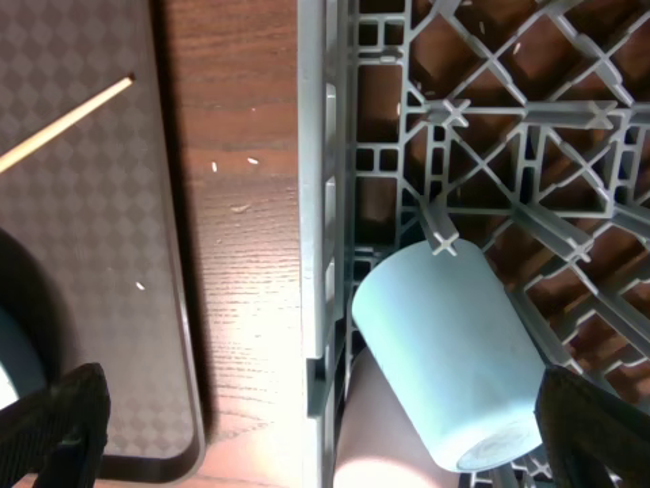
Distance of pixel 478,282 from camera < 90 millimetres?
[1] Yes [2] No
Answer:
[2]
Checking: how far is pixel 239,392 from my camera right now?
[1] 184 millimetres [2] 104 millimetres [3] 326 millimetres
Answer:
[3]
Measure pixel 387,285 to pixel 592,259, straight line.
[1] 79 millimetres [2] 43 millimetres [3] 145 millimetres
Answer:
[3]
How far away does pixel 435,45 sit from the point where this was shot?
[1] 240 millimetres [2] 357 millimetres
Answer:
[1]
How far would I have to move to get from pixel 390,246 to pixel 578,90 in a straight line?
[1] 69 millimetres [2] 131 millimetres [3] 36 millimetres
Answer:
[2]
